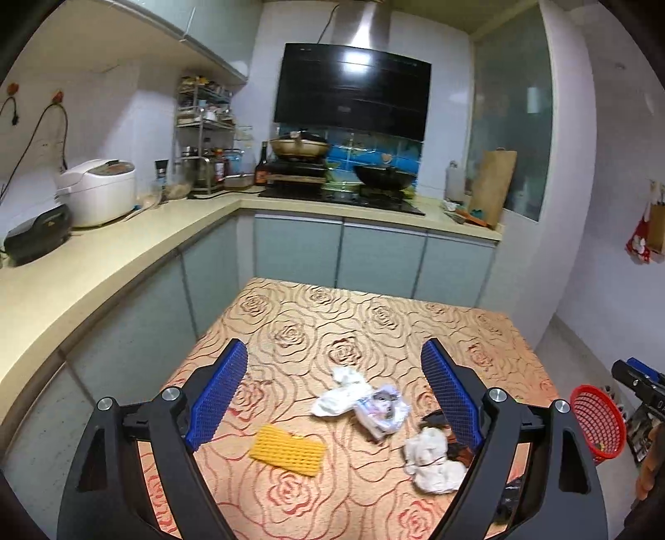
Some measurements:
- pixel [470, 330] z-depth (cm): 48.4
- pixel [122, 327] distance from lens (cm): 36.5
- foreground pick, pixel [363, 181] vs pixel [289, 340]: pixel [289, 340]
- pixel [171, 146] camera range (cm): 91.3
- lens-to-pixel [364, 123] distance (cm): 122.6
- distance from pixel [289, 340] to pixel [299, 255] (cm): 68.5
- spatial distance pixel [363, 181] to pixel [171, 146] (cm): 95.0
